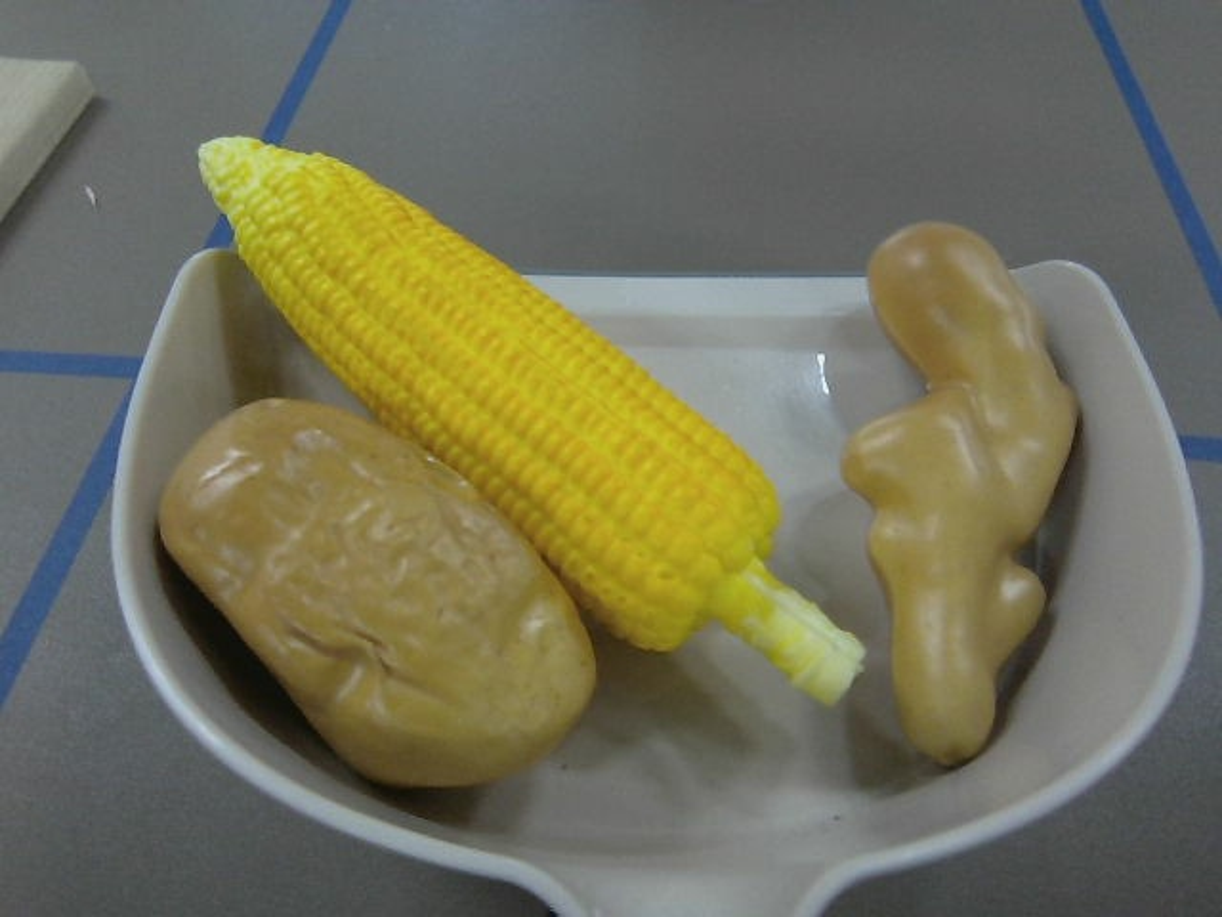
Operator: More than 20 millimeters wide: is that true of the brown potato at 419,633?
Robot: yes
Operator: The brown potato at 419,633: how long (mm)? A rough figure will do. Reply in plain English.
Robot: Approximately 91 millimeters.
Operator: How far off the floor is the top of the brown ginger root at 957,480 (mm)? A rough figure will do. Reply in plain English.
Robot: It reaches 81 millimeters.
